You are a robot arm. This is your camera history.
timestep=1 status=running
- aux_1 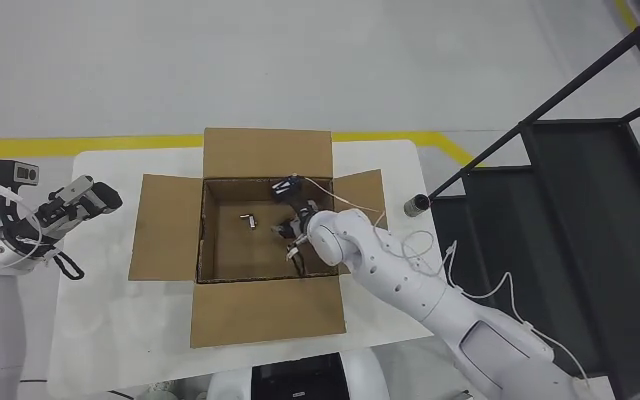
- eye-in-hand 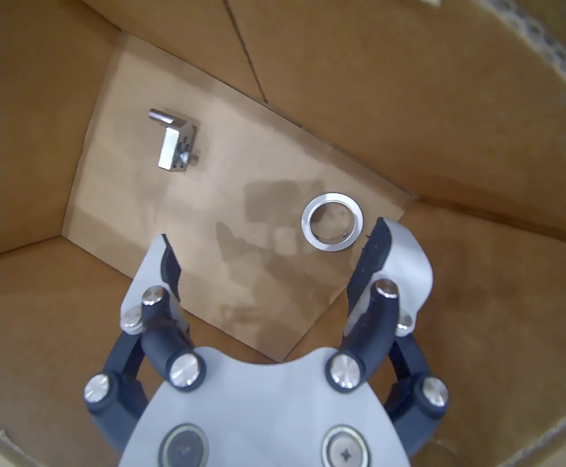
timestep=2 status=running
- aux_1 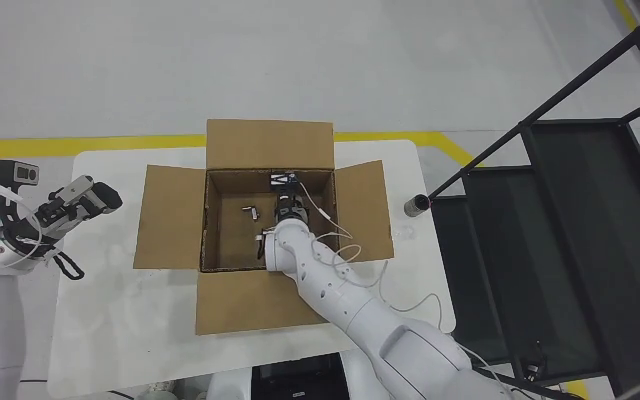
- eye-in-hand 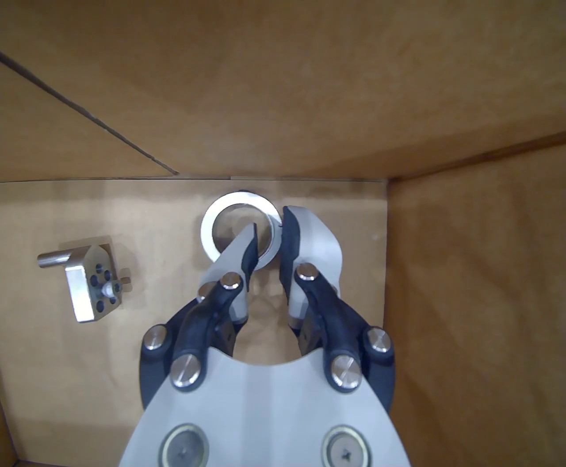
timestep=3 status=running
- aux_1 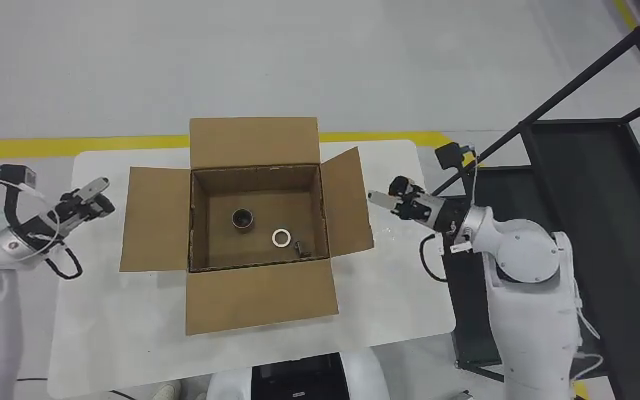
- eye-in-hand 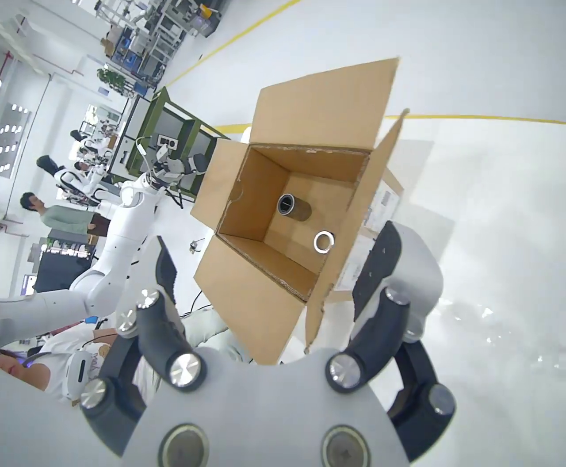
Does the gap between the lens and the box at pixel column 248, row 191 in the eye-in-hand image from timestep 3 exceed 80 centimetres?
No

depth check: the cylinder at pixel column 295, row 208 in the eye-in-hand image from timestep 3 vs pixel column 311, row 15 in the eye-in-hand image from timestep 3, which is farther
pixel column 311, row 15 in the eye-in-hand image from timestep 3

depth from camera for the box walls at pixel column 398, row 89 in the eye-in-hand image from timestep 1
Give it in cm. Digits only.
6.1

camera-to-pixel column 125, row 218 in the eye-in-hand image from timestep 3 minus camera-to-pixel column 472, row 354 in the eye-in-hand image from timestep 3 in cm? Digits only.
30.2

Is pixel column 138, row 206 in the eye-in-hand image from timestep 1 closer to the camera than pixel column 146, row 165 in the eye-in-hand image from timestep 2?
No

